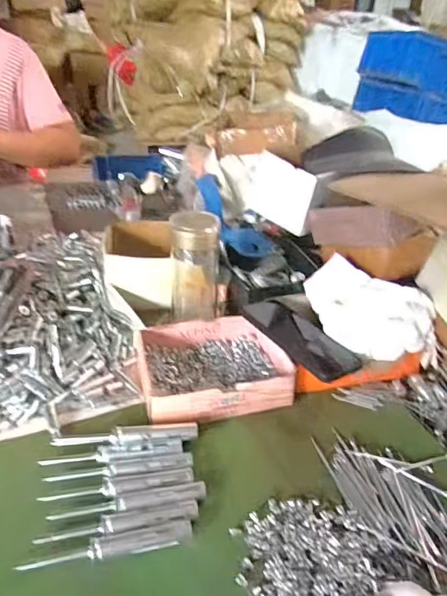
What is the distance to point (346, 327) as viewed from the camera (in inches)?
23.09

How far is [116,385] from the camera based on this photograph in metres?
0.548

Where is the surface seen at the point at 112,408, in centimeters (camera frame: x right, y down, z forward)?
(-13.2, 13.1, 51.9)

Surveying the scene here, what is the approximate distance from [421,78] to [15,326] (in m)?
1.439

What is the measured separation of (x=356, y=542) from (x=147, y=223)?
560mm

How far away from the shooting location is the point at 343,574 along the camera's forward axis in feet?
1.233

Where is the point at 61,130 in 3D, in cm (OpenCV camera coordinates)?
(-40.8, -42.4, 110.3)

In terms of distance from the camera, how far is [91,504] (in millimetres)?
411

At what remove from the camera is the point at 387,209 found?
56.8 centimetres

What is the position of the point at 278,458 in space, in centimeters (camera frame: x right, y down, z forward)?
(6.0, 17.4, 47.5)

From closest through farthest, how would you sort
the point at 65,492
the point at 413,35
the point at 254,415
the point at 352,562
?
the point at 352,562
the point at 65,492
the point at 254,415
the point at 413,35

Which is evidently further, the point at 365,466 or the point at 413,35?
the point at 413,35

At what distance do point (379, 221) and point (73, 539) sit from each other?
0.500m

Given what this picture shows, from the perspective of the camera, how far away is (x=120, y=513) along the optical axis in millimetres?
404

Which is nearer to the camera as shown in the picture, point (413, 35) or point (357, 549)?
point (357, 549)

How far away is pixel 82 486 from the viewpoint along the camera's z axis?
1.407 feet

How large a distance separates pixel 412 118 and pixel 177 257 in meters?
1.223

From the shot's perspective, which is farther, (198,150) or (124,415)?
(198,150)

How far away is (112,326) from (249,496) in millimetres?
317

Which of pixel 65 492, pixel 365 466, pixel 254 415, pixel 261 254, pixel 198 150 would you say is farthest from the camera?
pixel 198 150

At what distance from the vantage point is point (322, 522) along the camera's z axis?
0.416 meters

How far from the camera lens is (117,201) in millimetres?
1028

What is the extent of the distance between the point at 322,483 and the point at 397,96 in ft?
4.801
